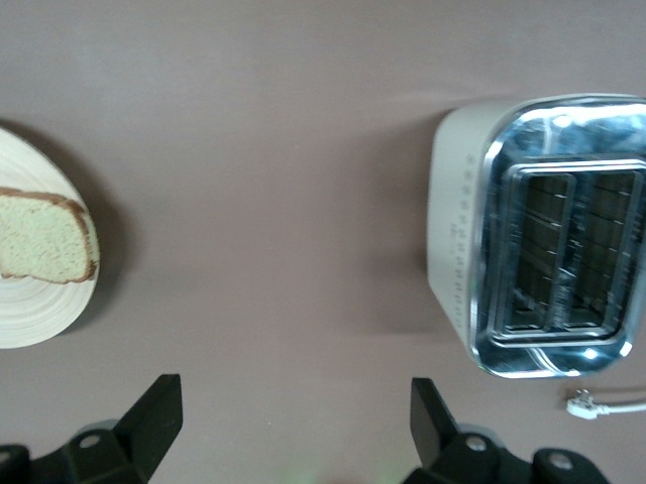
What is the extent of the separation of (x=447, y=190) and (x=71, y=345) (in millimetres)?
553

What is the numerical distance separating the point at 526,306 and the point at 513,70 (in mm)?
270

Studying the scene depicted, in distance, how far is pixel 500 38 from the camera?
1.416 feet

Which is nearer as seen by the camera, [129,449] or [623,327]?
[129,449]

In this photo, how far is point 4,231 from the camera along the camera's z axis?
1.540 ft

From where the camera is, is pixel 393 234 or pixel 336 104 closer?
pixel 336 104

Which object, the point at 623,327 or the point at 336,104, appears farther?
the point at 336,104

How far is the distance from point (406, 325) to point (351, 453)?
244mm

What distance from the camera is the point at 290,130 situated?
18.21 inches

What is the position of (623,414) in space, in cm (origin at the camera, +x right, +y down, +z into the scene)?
(45.7, 26.3, 59.5)

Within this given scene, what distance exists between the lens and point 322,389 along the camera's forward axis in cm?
57.9

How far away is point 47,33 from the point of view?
1.415 ft

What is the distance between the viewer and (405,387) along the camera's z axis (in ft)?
1.898

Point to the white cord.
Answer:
(604, 409)

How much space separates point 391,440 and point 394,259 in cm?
30.4

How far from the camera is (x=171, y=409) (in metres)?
0.141

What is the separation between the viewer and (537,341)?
34.9 cm

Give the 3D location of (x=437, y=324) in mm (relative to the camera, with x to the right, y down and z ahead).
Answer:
(156, 112, 544)
